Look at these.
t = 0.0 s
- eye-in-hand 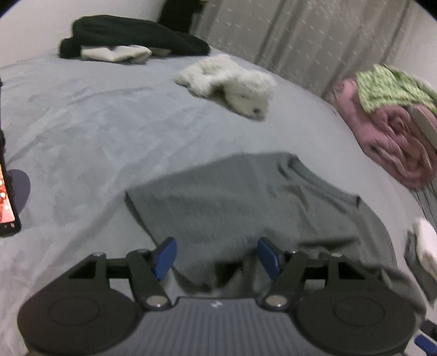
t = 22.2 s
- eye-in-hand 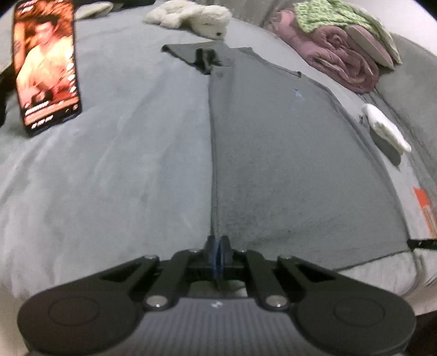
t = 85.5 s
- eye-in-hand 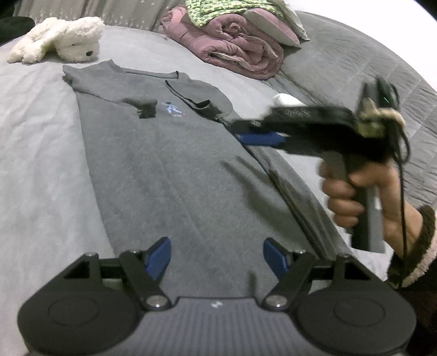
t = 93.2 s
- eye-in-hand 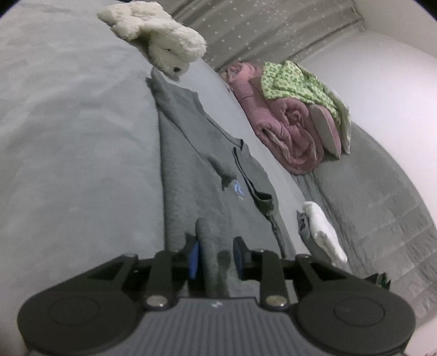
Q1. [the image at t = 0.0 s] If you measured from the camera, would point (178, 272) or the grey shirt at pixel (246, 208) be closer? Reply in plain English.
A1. Point (178, 272) is closest.

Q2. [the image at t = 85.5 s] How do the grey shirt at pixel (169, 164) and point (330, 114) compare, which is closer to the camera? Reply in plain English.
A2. Looks like point (330, 114).

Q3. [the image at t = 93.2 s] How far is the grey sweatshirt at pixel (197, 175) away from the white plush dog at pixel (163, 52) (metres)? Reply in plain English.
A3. ~0.304 meters

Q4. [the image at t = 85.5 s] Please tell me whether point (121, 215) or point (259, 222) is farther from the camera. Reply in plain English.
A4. Point (259, 222) sits farther back.

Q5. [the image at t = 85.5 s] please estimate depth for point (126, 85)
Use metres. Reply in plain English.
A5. The camera is 0.303 meters from point (126, 85).

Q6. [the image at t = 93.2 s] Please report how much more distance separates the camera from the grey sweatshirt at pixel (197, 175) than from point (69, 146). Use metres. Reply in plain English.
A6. 0.101 meters.

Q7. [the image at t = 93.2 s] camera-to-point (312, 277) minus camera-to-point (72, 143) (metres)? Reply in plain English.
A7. Something like -0.037 meters.

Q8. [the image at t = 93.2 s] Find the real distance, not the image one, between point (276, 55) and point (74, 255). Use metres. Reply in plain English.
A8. Roughly 2.524 meters in a straight line.

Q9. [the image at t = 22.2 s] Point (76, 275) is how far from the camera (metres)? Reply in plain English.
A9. Around 0.103 meters.

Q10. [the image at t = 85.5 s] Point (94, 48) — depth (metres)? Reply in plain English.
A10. That's 0.328 meters.

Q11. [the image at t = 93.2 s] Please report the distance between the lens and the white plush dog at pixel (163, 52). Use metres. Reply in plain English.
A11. I'd say 0.331 meters.

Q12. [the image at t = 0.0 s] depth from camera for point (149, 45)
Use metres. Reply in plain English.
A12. It's roughly 0.572 meters from the lens.

